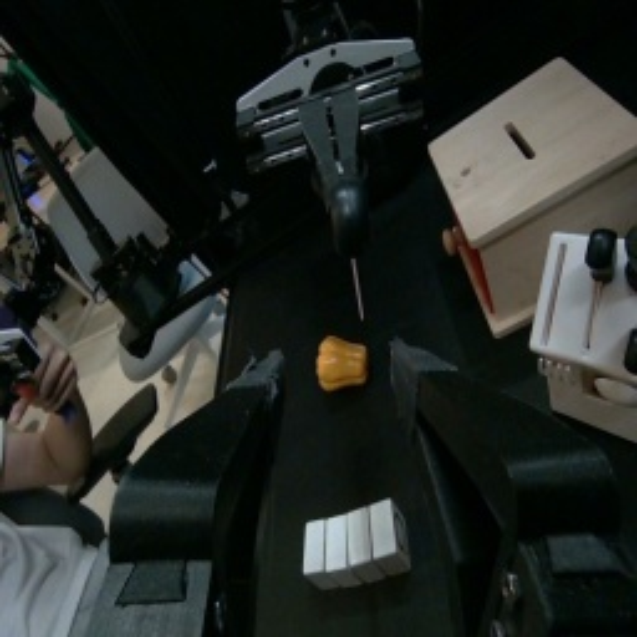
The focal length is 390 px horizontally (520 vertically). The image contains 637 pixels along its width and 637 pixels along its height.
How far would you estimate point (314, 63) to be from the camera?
0.273 metres

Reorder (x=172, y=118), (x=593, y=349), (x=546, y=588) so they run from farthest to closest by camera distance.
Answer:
(x=172, y=118)
(x=593, y=349)
(x=546, y=588)

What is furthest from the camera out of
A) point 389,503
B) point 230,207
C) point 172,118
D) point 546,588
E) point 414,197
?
point 230,207

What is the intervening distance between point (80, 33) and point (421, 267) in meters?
0.606

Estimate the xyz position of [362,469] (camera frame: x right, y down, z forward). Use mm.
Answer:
(44, 119, 409)

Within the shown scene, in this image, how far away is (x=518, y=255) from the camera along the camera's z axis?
0.356m

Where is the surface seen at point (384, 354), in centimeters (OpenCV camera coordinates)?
(7.7, 3.4, 46.8)

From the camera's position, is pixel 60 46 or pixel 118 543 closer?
pixel 118 543

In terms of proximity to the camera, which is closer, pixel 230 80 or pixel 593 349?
pixel 593 349

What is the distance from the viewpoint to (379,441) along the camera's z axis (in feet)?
1.356

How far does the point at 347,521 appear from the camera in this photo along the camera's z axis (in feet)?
1.149

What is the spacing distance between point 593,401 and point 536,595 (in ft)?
0.925

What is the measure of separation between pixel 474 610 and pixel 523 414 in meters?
0.042

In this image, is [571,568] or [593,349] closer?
[571,568]

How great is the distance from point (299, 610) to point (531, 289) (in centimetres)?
32.0

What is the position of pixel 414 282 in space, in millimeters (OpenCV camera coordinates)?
(120, -33, 501)

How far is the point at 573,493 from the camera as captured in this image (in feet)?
0.232

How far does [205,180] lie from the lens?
0.792 meters

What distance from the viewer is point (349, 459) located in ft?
1.385

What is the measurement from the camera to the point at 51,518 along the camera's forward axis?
2.481 ft

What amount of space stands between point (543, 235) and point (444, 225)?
18.7cm

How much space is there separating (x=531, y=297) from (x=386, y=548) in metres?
0.229

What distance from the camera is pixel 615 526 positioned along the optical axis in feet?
0.234
